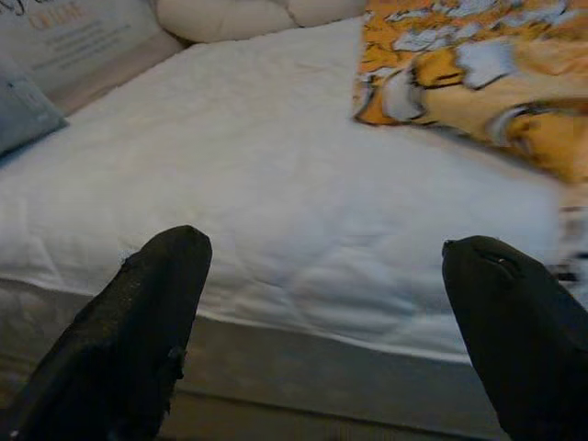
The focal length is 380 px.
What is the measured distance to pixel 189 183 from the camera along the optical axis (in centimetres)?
54.3

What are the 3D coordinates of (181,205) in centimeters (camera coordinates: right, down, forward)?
(-15.5, -2.3, 50.8)

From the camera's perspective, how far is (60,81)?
3.220ft

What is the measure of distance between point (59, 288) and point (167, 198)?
0.190 meters

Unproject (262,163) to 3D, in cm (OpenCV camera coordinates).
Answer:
(-4.9, -8.5, 54.8)

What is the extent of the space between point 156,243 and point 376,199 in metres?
0.368

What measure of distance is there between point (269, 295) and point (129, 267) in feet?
1.156

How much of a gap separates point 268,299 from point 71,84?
93.6 cm

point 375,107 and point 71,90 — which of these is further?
point 71,90

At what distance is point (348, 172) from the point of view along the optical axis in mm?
484

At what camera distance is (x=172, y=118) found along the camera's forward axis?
78.9cm

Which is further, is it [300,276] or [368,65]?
[368,65]

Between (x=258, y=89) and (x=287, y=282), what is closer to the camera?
(x=287, y=282)

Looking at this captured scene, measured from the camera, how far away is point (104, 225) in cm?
51.7

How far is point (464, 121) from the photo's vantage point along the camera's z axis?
0.450m

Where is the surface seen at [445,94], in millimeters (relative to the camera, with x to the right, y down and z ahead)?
(182, -158, 461)

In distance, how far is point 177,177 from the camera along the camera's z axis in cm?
56.2

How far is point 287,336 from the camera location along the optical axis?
0.431 m

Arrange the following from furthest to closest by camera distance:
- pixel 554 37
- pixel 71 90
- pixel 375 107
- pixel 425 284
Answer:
pixel 71 90 → pixel 554 37 → pixel 375 107 → pixel 425 284

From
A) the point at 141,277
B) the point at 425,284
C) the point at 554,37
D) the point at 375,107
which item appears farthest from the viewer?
the point at 554,37

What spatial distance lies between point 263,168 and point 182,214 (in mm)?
129

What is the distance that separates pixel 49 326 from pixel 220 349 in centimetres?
30.1

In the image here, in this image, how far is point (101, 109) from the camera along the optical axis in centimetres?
94.0
